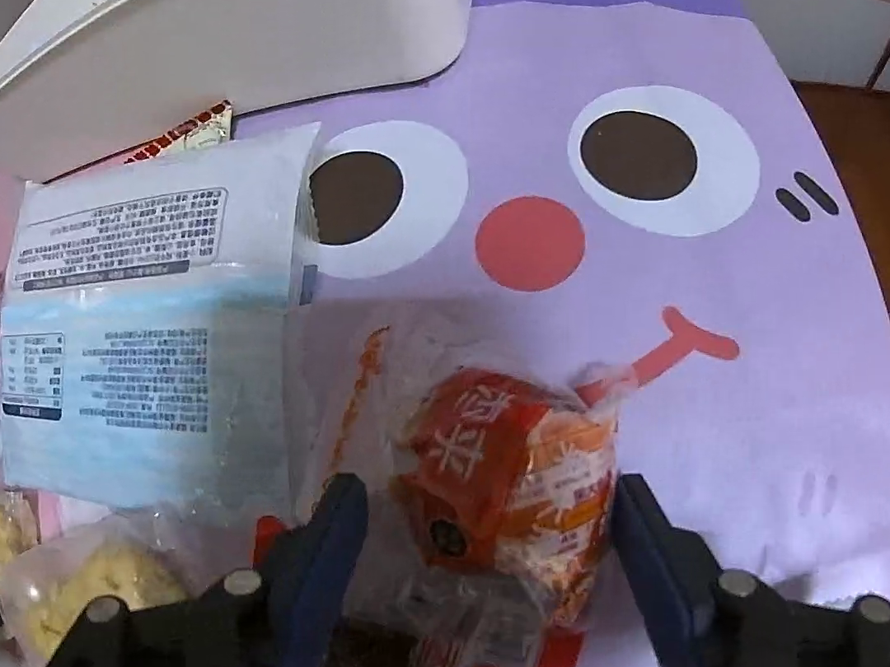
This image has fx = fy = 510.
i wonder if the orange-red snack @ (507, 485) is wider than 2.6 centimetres yes
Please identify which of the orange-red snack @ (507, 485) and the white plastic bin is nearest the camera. the orange-red snack
